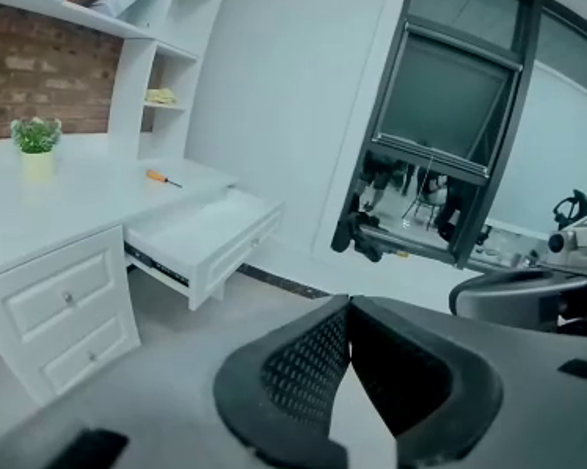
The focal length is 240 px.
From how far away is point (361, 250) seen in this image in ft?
4.727

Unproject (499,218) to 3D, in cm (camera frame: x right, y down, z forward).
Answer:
(140.2, -4.1, 126.1)

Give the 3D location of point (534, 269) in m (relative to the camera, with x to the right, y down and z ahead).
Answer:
(0.201, 0.043, 0.144)

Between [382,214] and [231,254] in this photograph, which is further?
[382,214]

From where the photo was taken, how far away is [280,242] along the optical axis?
1.507 m

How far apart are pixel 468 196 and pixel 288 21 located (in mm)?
1655

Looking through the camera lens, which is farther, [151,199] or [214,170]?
[214,170]

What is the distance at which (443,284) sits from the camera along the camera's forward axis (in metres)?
1.300

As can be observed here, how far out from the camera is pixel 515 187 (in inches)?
45.09

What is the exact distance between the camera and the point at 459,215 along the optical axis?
1472mm

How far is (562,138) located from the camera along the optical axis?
2.946 ft

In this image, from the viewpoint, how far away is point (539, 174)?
1.056 metres

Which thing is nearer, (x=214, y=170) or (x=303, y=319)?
(x=303, y=319)

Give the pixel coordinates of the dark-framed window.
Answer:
(474, 94)

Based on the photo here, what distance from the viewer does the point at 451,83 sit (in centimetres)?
108.6

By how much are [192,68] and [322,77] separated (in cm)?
65.9

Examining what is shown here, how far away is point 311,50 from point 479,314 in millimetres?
1355

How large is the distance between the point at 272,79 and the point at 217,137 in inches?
19.16
